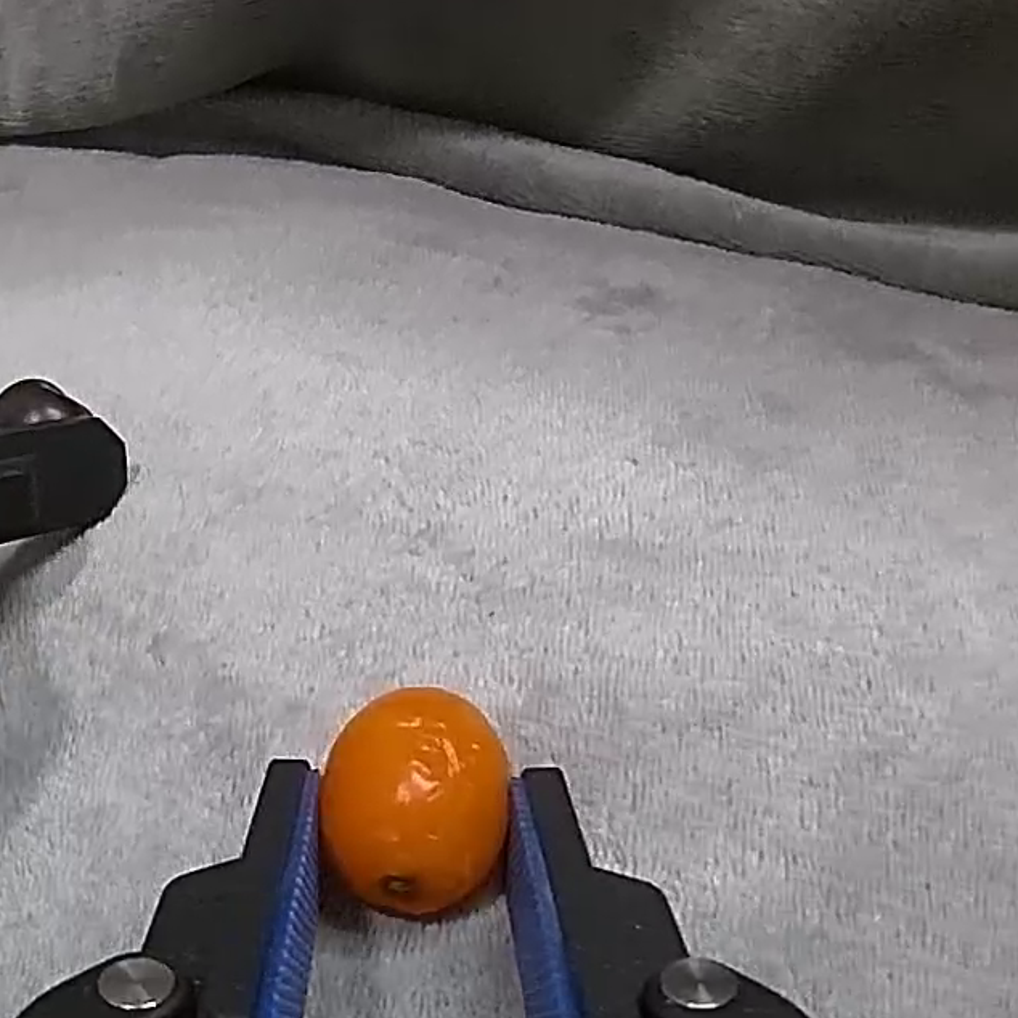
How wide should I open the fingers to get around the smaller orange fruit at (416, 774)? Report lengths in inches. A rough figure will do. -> ~1 inch.
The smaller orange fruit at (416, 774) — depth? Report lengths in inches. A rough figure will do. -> ~4 inches.
